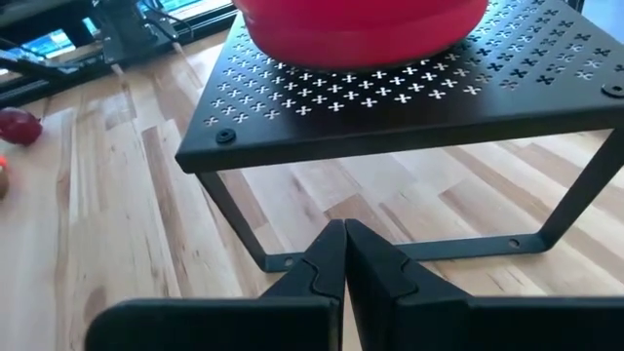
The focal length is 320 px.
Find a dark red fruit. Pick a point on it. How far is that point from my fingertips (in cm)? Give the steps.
Where the fingertips would meet: at (349, 228), depth ≈ 10.9 cm
Dark red fruit: at (18, 127), depth ≈ 40.8 cm
Forward = object depth - fingertip depth = 40.8 - 10.9 = 29.9 cm
Right of the fingertips ≈ -40.4 cm
Down from the fingertips ≈ -8.0 cm
Distance = √(forward² + right² + down²) = √(29.9² + (-40.4)² + (-8.0)²) = 50.9 cm
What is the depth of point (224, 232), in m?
0.280
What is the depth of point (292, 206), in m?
0.288
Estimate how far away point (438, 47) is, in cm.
14.8
